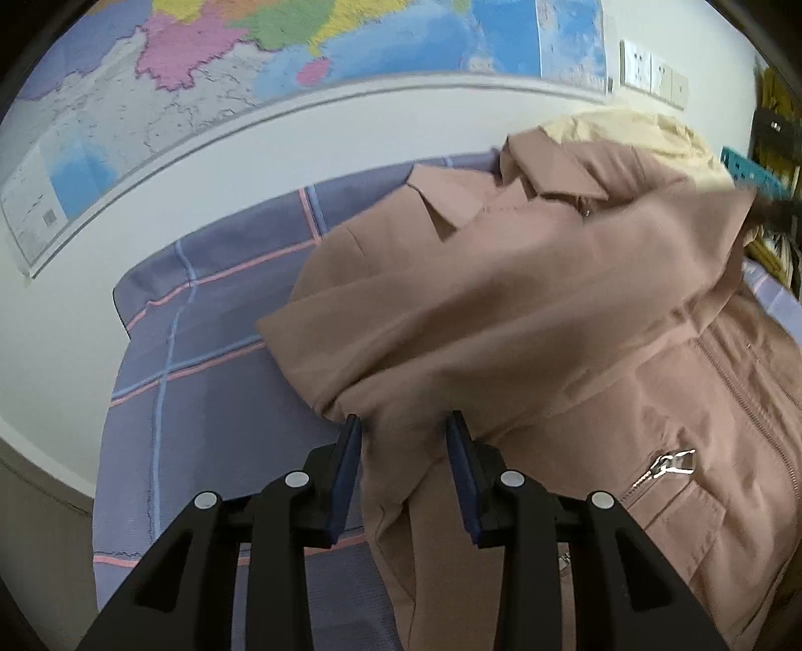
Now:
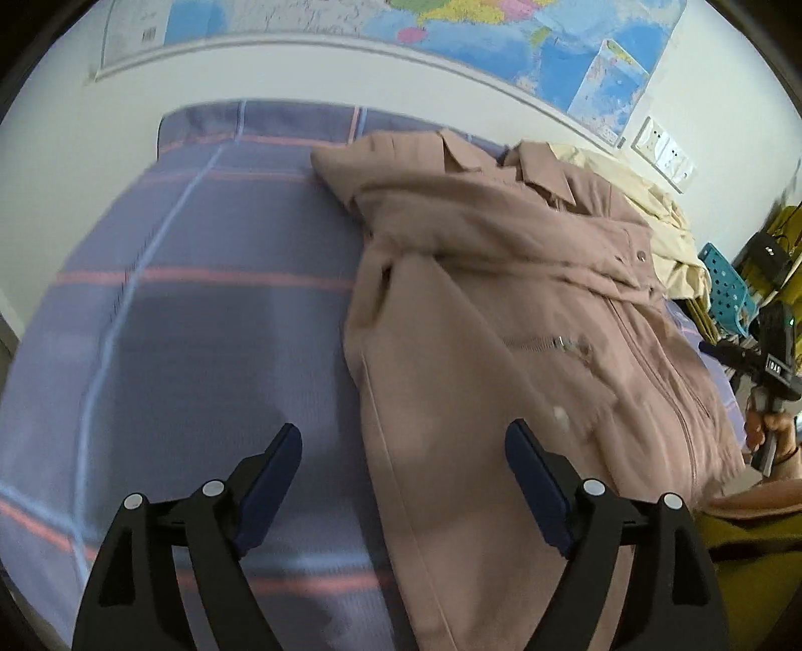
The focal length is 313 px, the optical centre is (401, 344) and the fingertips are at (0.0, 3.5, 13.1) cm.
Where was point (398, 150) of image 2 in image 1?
[368, 247]
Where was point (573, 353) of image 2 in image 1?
[675, 474]
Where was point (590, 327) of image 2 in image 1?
[686, 406]
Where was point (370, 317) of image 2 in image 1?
[409, 577]
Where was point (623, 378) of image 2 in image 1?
[729, 458]
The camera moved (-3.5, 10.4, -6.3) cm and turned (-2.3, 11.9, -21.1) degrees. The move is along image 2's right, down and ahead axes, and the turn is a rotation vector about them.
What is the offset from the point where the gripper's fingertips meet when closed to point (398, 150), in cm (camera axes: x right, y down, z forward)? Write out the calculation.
Match in image 1: (368, 247)
Lens distortion: too large to triangulate
Estimated depth: about 26.0 cm
Right of the camera: about -0.2 cm
Down from the camera: about -18.7 cm
Offset = (right, down, depth) - fingertips = (-0.2, -18.7, 26.0) - (0.0, 3.5, 13.1) = (-0.2, -22.2, 12.9) cm
Between the fingers? no
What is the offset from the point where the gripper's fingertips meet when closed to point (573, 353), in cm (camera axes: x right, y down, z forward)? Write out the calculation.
Match in image 1: (675, 474)
Lens distortion: too large to triangulate
Estimated depth: about 19.8 cm
Right of the camera: about 12.2 cm
Down from the camera: about 0.6 cm
Offset = (right, down, depth) - fingertips = (12.2, 0.6, 19.8) - (0.0, 3.5, 13.1) = (12.2, -2.9, 6.7) cm
Between the fingers? no
